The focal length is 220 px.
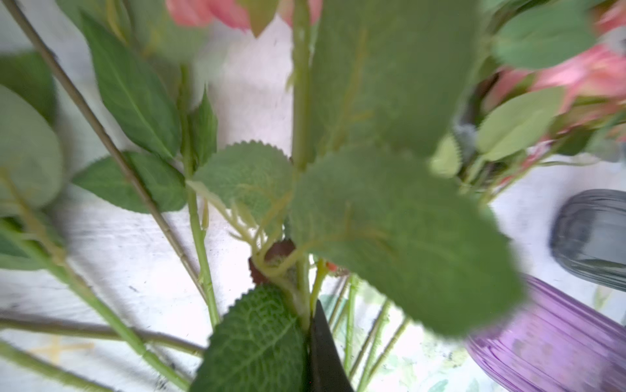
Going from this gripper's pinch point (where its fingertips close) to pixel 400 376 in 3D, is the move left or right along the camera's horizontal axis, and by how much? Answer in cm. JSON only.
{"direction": "right", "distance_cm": 9.4}

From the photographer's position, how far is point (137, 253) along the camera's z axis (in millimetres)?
123

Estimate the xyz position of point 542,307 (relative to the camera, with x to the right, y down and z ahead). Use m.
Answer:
(0.208, 0.097, 0.193)

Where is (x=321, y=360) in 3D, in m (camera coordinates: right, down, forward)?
(0.004, 0.046, 0.064)

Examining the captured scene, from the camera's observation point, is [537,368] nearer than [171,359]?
No

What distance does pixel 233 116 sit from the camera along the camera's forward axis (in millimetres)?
129

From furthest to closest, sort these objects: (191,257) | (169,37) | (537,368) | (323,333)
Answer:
(537,368) > (191,257) > (169,37) > (323,333)

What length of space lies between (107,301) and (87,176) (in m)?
0.065

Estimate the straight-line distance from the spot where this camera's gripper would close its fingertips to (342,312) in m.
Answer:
0.097

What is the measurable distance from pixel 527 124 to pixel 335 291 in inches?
6.98

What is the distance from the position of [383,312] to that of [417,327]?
5.5cm

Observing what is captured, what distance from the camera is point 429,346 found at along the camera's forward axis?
226mm

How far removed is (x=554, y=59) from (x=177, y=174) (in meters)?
0.216

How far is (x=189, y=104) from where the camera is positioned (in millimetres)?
118

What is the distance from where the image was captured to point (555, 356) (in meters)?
0.177

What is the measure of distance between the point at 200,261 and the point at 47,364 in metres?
0.080

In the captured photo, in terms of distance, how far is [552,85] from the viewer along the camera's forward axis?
5.77 inches

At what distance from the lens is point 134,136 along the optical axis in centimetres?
11.0

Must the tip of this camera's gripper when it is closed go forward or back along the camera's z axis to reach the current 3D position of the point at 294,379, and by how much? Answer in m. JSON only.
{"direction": "back", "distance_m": 0.036}

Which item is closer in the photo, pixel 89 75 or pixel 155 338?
pixel 89 75

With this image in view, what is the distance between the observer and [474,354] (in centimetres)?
22.1

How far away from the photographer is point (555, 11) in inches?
4.55

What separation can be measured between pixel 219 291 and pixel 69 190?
0.304 feet

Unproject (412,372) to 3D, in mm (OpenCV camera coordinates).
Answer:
(109, 174, 224)

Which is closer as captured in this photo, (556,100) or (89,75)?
(89,75)

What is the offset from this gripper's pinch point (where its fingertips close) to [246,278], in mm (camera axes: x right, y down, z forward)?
(-40, 5, 52)

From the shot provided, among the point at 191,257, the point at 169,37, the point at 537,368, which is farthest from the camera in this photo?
the point at 537,368
